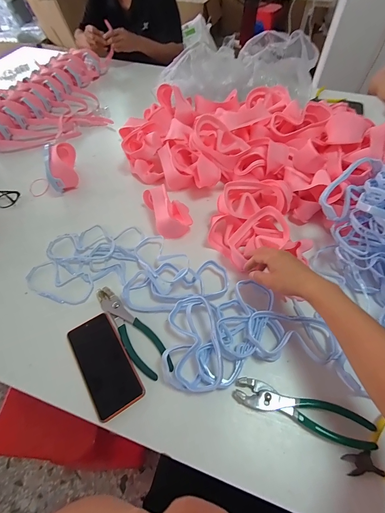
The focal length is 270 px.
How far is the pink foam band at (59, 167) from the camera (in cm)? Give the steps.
Edges: (58, 143), (64, 192)
True span parallel to the image plane ≈ 12.8 cm
Span in the image = √((64 - 58)² + (192 - 143)²) = 49 px
Depth = focal length × true span / span in the image = 270 × 12.8 / 49 = 70.5 cm
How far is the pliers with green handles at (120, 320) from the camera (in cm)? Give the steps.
Edges: (103, 287), (157, 380)
True span parallel to the image plane ≈ 19.4 cm
Span in the image = √((157 - 103)² + (380 - 287)²) = 108 px
Depth = focal length × true span / span in the image = 270 × 19.4 / 108 = 48.5 cm
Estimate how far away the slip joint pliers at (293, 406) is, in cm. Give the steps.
Edges: (235, 389), (378, 447)
True span parallel to the image plane ≈ 23.3 cm
Span in the image = √((378 - 235)² + (447 - 389)²) = 154 px
Depth = focal length × true span / span in the image = 270 × 23.3 / 154 = 40.9 cm
